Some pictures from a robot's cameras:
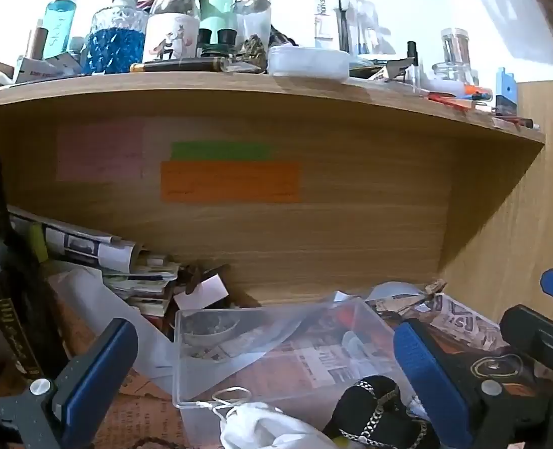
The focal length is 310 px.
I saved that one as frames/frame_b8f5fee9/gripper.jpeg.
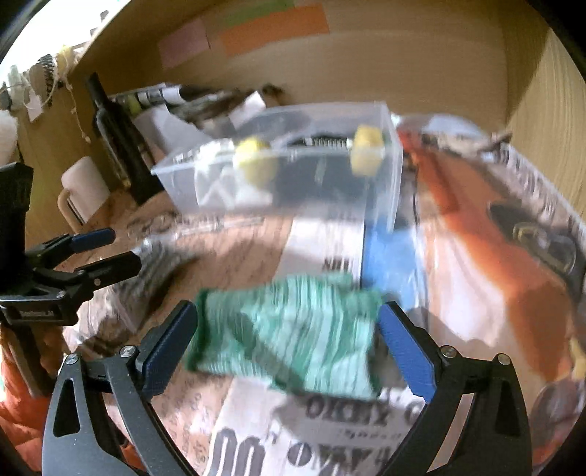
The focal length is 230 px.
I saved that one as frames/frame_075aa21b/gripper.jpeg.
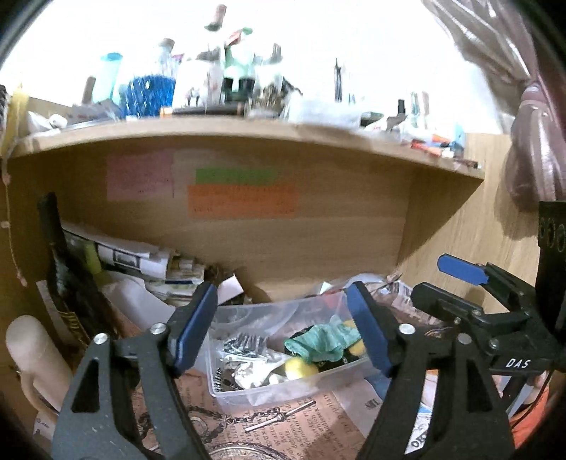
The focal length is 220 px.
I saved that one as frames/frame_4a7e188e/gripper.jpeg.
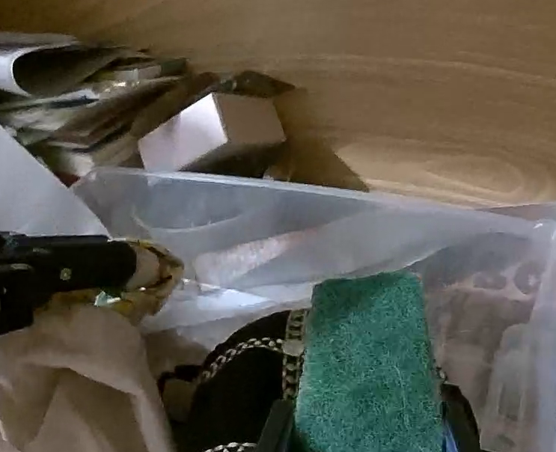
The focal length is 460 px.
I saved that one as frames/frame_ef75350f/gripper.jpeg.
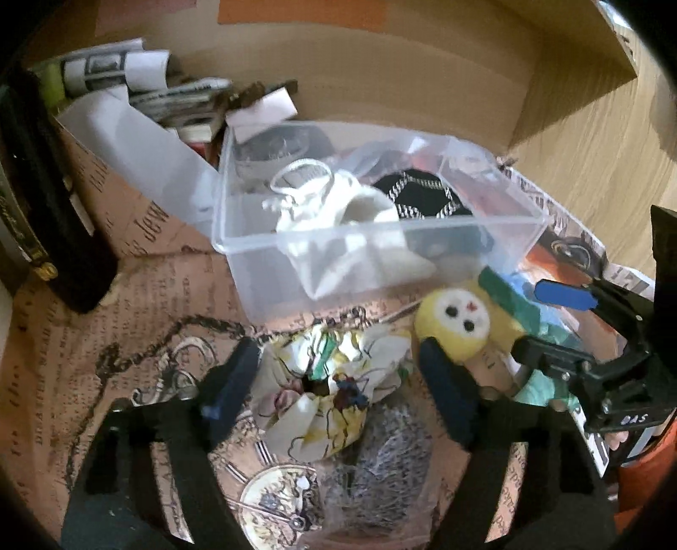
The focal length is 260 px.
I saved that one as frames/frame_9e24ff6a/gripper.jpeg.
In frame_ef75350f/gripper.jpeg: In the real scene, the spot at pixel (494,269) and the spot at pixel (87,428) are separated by 18.3 cm, point to point.
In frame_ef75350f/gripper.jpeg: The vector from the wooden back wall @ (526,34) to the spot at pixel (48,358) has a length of 28.1 cm.
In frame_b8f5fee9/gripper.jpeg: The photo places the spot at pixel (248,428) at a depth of 20.2 cm.
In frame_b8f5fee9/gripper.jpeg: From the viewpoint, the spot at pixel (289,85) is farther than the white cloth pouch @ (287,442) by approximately 4.1 cm.
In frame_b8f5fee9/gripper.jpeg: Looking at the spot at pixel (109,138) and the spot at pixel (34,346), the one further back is the spot at pixel (109,138).
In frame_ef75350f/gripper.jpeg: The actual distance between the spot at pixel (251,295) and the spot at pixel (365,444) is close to 17.1 cm.
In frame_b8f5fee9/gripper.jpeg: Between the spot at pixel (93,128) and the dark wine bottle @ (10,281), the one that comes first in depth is the dark wine bottle @ (10,281).
